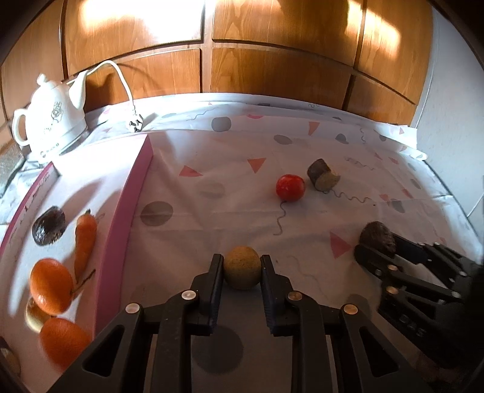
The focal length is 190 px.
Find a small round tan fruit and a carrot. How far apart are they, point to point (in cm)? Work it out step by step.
Small round tan fruit: at (242, 267), depth ~ 10.4 cm
Carrot: at (85, 238), depth ~ 10.9 cm
Difference in the image plane ~ 12.5 cm
Depth difference = 10.9 - 10.4 = 0.5 cm
Total distance = sqrt(difference in the image plane**2 + depth difference**2) = sqrt(12.5**2 + 0.5**2) = 12.5 cm
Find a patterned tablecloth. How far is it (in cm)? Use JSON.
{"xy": [230, 169], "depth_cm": 20.7}
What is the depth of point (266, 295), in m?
0.085
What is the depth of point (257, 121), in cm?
27.2
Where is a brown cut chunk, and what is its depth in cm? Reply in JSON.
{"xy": [323, 179], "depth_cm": 18.6}
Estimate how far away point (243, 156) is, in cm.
22.8
